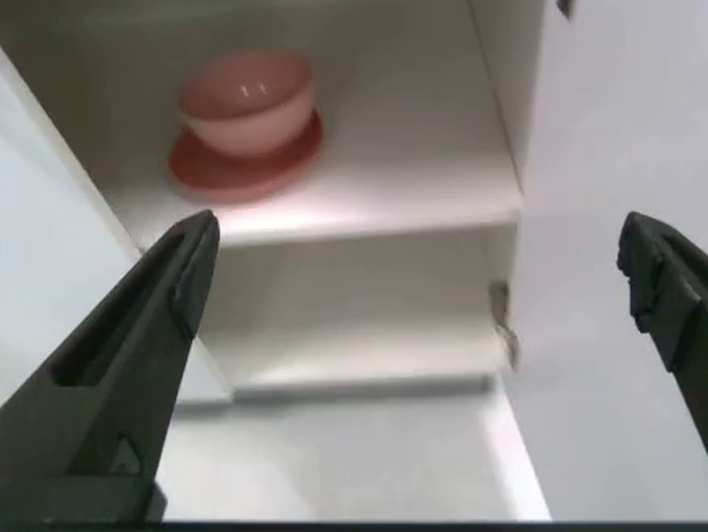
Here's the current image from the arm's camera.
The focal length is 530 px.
I'm curious how wide the pink bowl at (249,94) is. (Unit: m) Round it.
0.14 m.
Please report the distance between the lens and the red plate. (Unit: m) Round it.
0.50 m.
Report the depth value at the pink bowl at (249,94). (Unit: m) Round it.
0.56 m.
